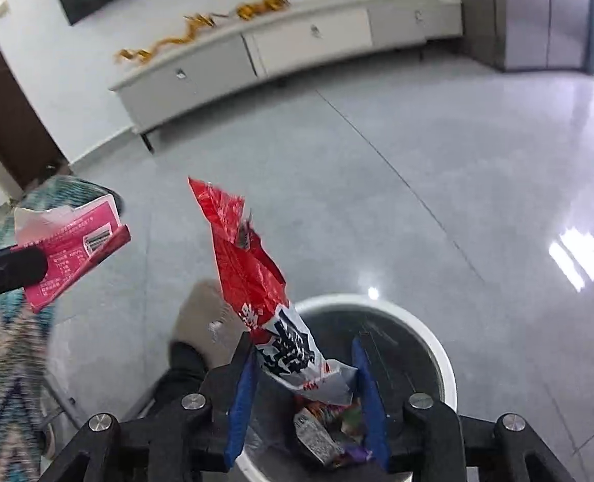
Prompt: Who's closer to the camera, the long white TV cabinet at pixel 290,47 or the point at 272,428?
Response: The point at 272,428.

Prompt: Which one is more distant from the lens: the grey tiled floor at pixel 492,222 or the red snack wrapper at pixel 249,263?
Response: The grey tiled floor.

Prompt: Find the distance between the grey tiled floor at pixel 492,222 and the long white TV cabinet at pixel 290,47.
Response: 1.159 m.

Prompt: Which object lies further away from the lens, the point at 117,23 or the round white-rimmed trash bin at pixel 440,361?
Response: The point at 117,23.

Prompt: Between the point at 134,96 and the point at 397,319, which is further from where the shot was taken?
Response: The point at 134,96.

